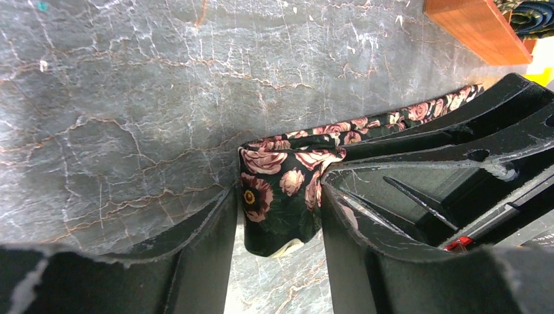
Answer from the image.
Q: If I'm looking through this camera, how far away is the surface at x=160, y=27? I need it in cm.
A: 11.5
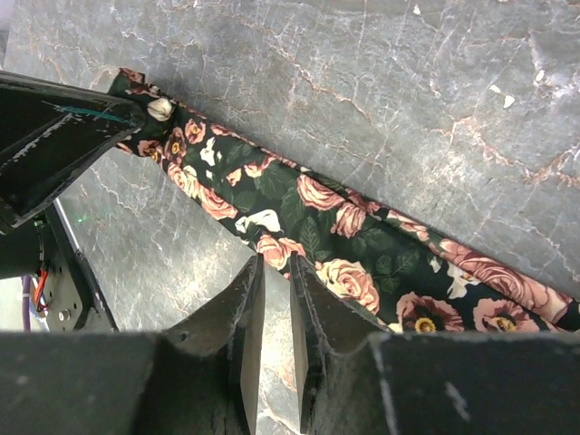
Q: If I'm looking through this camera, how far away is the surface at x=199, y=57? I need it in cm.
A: 22.0
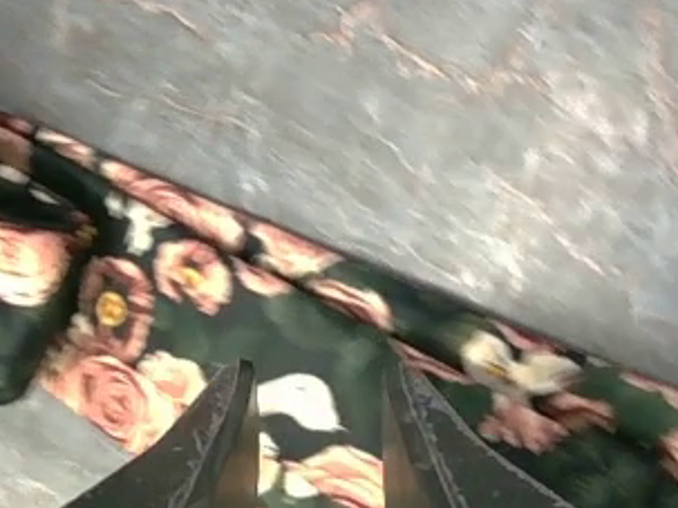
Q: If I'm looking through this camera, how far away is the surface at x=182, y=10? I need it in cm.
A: 19.9
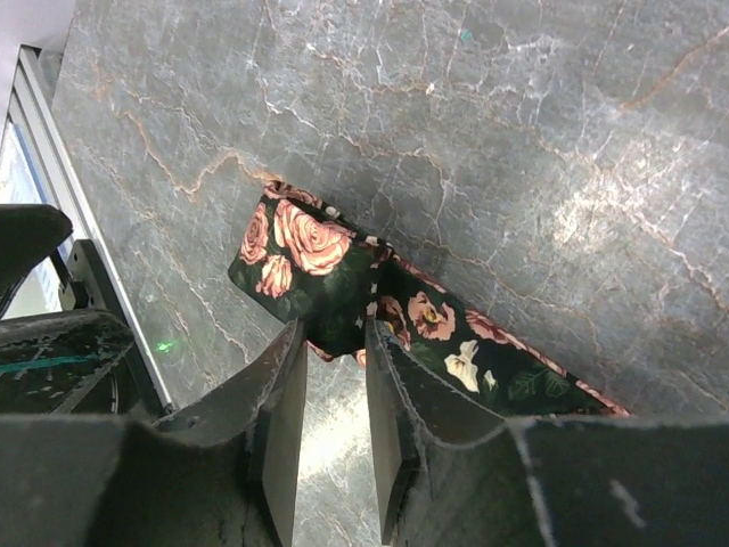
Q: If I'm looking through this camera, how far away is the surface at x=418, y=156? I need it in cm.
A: 16.8
